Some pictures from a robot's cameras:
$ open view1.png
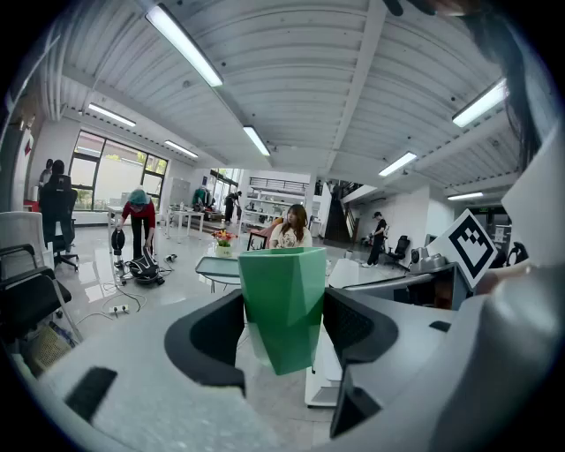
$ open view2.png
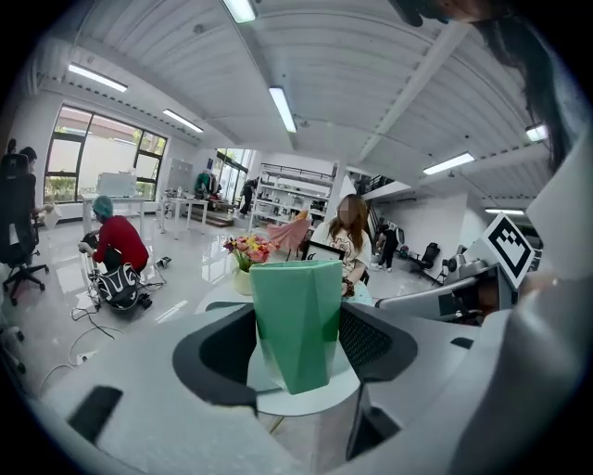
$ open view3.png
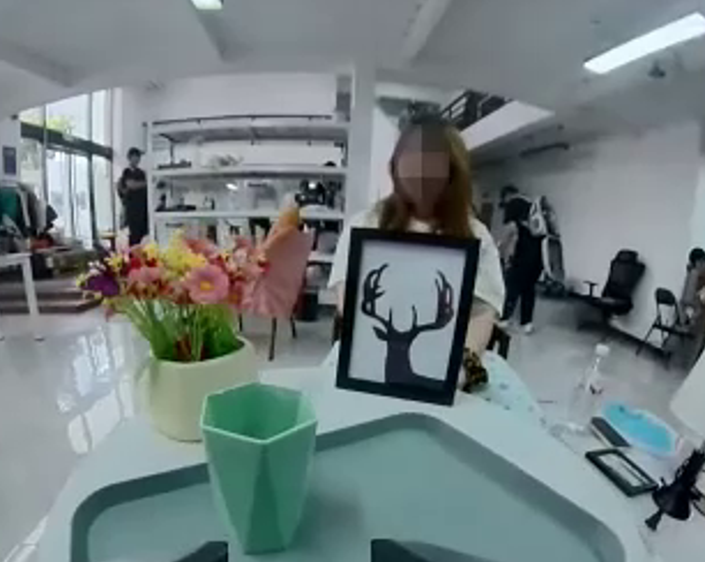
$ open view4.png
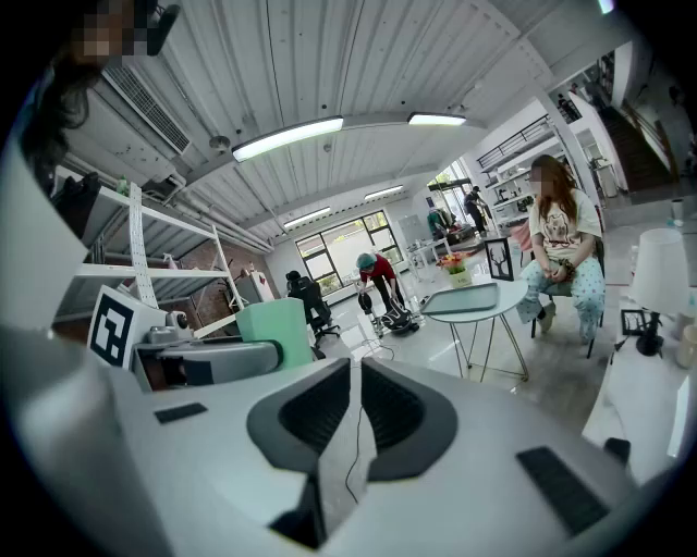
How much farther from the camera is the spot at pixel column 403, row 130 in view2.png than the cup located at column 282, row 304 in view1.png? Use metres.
1.71 m

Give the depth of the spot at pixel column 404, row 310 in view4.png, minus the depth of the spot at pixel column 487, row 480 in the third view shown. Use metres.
1.63 m

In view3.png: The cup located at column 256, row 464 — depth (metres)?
0.15 m

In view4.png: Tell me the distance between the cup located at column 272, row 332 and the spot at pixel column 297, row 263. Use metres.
4.65 m

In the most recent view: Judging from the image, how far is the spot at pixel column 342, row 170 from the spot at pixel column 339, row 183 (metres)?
0.49 m

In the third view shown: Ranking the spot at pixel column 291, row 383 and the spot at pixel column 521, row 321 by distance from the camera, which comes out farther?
the spot at pixel column 521, row 321

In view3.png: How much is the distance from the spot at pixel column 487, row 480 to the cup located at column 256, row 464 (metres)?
0.22 m

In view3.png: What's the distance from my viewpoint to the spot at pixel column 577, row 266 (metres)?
5.14 m

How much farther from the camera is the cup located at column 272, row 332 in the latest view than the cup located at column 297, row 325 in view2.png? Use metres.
0.07 m

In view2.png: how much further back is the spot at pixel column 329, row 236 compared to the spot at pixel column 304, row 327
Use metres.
0.97 m

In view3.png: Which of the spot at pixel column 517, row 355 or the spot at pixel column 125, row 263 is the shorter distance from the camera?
the spot at pixel column 125, row 263

